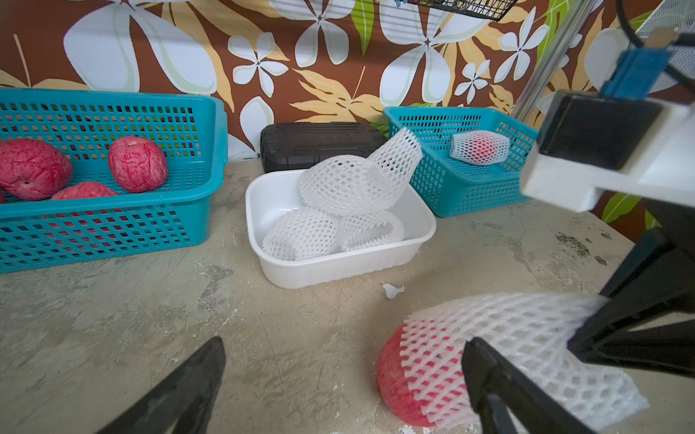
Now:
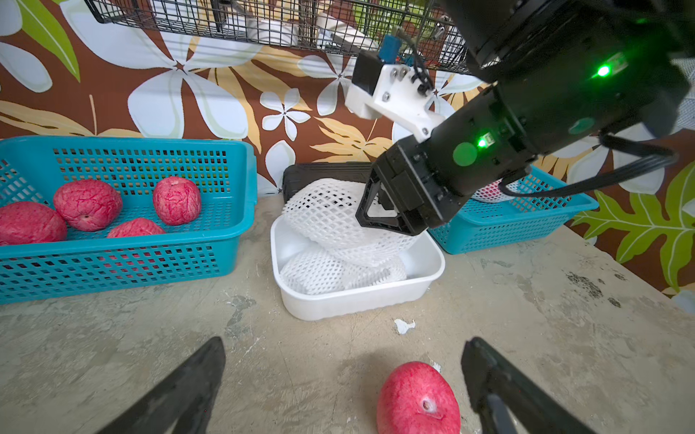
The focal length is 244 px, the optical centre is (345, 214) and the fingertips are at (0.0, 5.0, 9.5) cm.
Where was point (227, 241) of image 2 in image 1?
[193, 204]
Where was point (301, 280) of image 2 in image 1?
[290, 241]
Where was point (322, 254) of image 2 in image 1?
[313, 213]
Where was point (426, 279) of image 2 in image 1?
[416, 241]
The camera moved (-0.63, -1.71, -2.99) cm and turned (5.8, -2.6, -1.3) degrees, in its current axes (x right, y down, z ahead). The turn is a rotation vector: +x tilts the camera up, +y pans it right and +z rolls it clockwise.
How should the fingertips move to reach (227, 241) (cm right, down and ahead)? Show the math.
Same point in image 1: (193, 204)
Lens distortion: small
Corrected for the turn = (193, 204) rotated by (-5.8, 2.6, 1.3) degrees = (208, 225)
Parallax in x = 208 − 227 = -19 px
Pixels from centre = 208 − 345 = -137 px
Depth = (focal length × move right − pixels from centre × move ahead) / parallax = (244 × (-0.63) − (-137) × (-2.99)) / (-19) = (-153.72 − 409.63) / (-19) = -563.35 / (-19) = 29.7 cm
Right of the camera ≈ -14.5 cm
Down from the camera ≈ 3.0 cm
From the fingertips = (right, down, depth) − fingertips = (-14.5, 3.0, 29.7) − (0.0, 5.0, 9.5) = (-14.5, -2.0, 20.2) cm
Between the fingers? no
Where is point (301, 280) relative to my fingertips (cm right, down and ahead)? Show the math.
Same point in image 1: (290, 241)
Lens distortion: small, but non-square pixels can throw off triangulation
Estimated depth ≈ 30.2 cm
Right of the camera ≈ -5.5 cm
Down from the camera ≈ 7.6 cm
From the fingertips = (right, down, depth) − fingertips = (-5.5, 7.6, 30.2) − (0.0, 5.0, 9.5) = (-5.5, 2.6, 20.7) cm
Between the fingers? no
